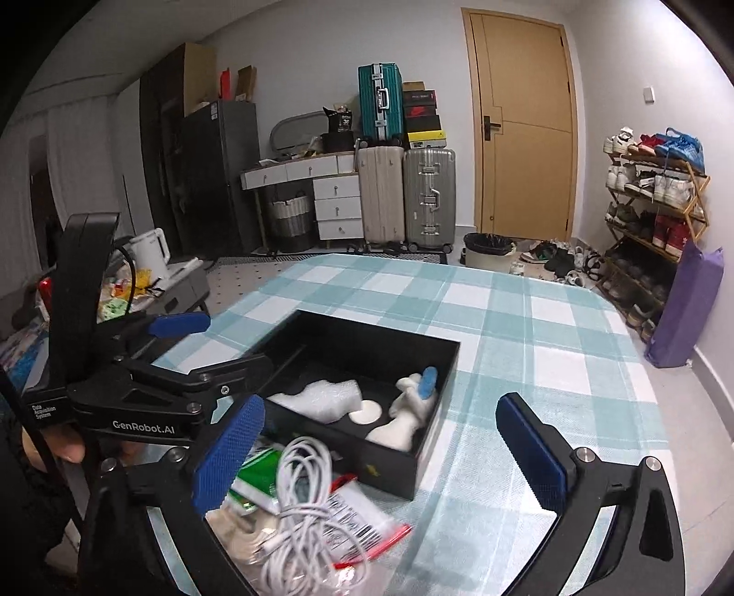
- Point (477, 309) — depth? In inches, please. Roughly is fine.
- 17 in
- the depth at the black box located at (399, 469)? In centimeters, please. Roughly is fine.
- 17 cm
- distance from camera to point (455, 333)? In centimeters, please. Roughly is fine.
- 38 cm
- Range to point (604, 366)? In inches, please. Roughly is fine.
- 11 in
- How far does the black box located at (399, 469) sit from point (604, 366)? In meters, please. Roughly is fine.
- 0.31 m
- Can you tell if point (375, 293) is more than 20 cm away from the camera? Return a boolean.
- true
